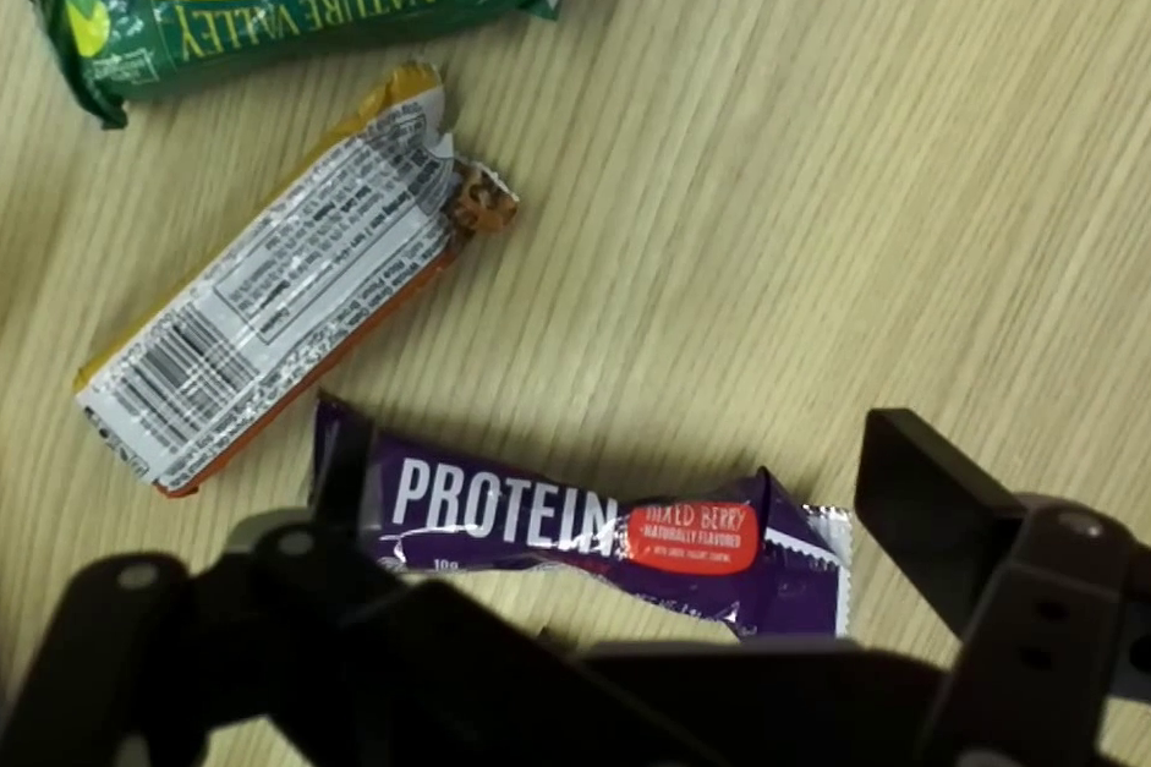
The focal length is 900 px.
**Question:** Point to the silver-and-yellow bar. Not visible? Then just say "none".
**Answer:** <273, 285>

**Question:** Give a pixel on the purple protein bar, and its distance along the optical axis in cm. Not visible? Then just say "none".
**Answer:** <505, 504>, 22 cm

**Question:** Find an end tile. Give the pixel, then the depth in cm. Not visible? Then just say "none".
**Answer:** none

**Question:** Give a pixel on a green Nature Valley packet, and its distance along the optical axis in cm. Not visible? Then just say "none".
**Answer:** <299, 5>, 20 cm

